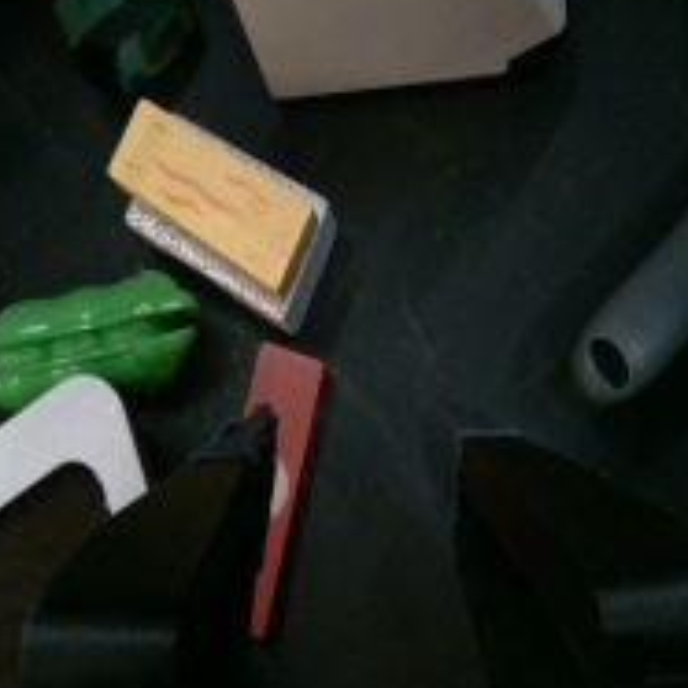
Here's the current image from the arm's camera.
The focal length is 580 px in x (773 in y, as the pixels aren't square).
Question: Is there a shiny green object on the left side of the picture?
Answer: Yes, there is.

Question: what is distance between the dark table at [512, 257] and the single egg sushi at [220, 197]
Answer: 10 centimetres.

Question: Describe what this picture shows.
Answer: Dark gripper fingers reach over a dark surface holding a yellow-topped toy that looks like egg sushi, a green pea-pod-like toy, a flat red piece, pale pieces and a grey tube-like object.

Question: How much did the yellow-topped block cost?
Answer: Can't tell from the photo.

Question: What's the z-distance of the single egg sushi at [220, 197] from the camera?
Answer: 20 centimetres.

